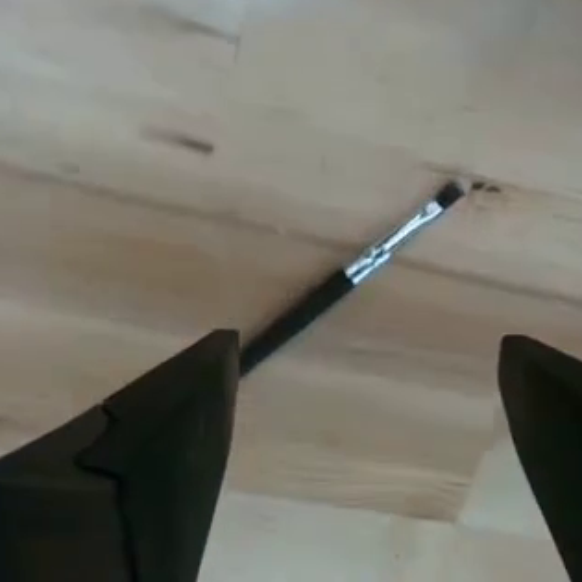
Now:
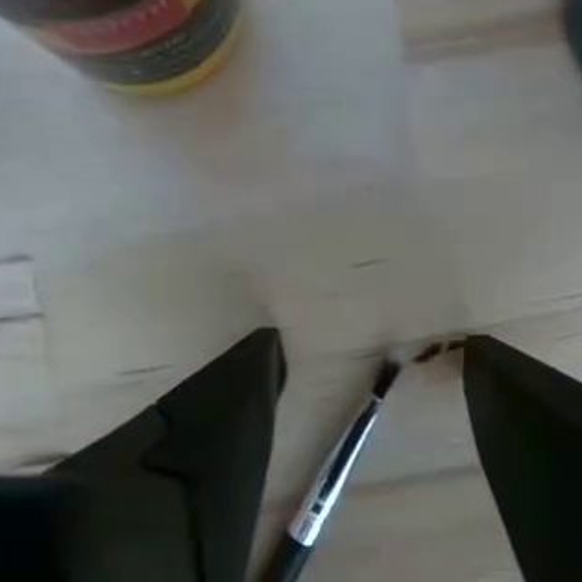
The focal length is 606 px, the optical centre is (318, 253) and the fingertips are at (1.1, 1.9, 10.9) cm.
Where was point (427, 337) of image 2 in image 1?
[480, 177]
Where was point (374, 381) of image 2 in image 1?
[437, 192]
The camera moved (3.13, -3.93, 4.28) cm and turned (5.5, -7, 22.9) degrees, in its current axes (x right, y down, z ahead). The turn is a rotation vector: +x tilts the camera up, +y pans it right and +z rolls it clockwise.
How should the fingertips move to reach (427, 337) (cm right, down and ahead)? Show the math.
Same point in image 1: (480, 177)
Lens distortion: small
Without the rotation = (480, 177) rotated by (-5.5, 7, -22.9) degrees = (525, 159)
Shift in y = 159 - 337 = -178 px
Pixels from centre = 159 - 253 = -94 px
Depth = (focal length * move down - pixels from centre * move ahead) / shift = (606 * (-3.93) - (-94) * 4.28) / (-178) = (-2381.58 - (-402.32)) / (-178) = -1979.26 / (-178) = 11.1 cm
Right of the camera = (x - centre x) * depth / focal length = (427 - 318) * 11.1 / 606 = 2.0 cm
Down from the camera = (y - centre y) * depth / focal length = (337 - 253) * 11.1 / 606 = 1.5 cm
Offset = (right, down, depth) - fingertips = (2.0, 1.5, 11.1) - (1.1, 1.9, 10.9) = (0.9, -0.4, 0.2) cm
Between the fingers? yes
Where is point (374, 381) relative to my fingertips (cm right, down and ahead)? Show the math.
Same point in image 1: (437, 192)
Lens distortion: small
Without the rotation = (437, 192) rotated by (-5.5, 7, -22.9) degrees = (490, 191)
Shift in y = 191 - 381 = -190 px
Pixels from centre = 191 - 253 = -62 px
Depth = (focal length * move down - pixels from centre * move ahead) / shift = (606 * (-3.93) - (-62) * 4.28) / (-190) = (-2381.58 - (-265.36)) / (-190) = -2116.22 / (-190) = 11.1 cm
Right of the camera = (x - centre x) * depth / focal length = (374 - 318) * 11.1 / 606 = 1.0 cm
Down from the camera = (y - centre y) * depth / focal length = (381 - 253) * 11.1 / 606 = 2.3 cm
Offset = (right, down, depth) - fingertips = (1.0, 2.3, 11.1) - (1.1, 1.9, 10.9) = (-0.1, 0.4, 0.2) cm
Between the fingers? yes
